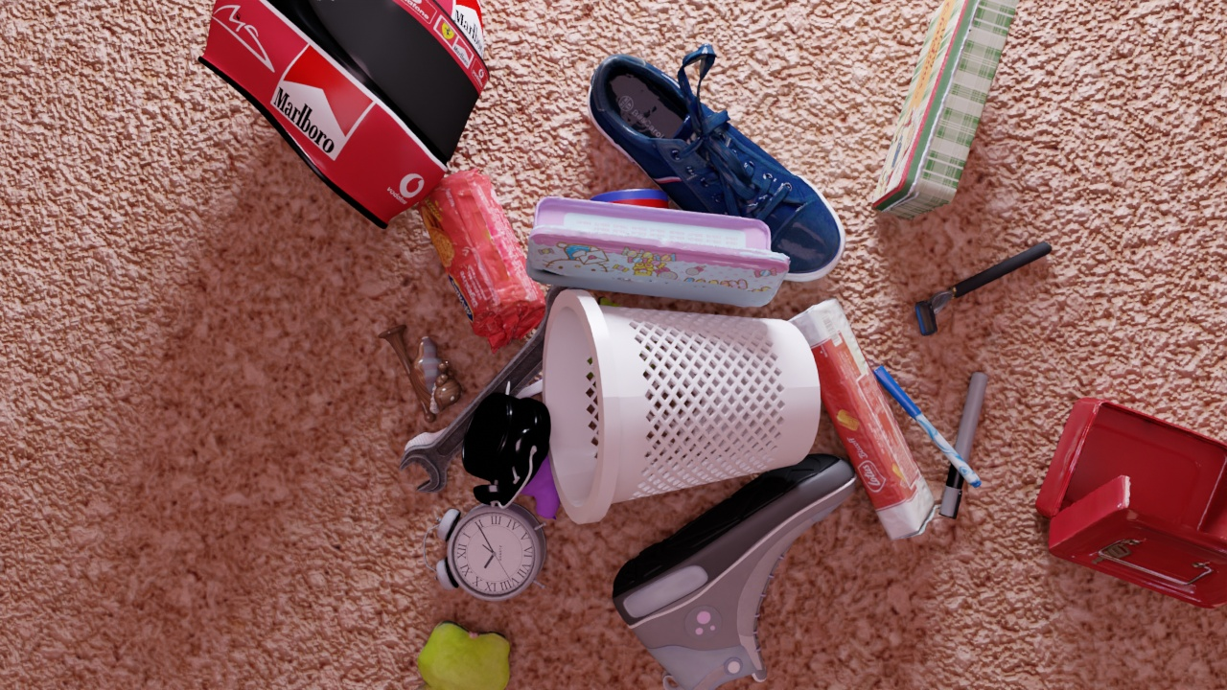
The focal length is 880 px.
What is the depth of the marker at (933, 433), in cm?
83.0
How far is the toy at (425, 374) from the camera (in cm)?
86.6
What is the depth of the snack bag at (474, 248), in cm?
84.2
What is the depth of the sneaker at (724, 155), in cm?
80.5
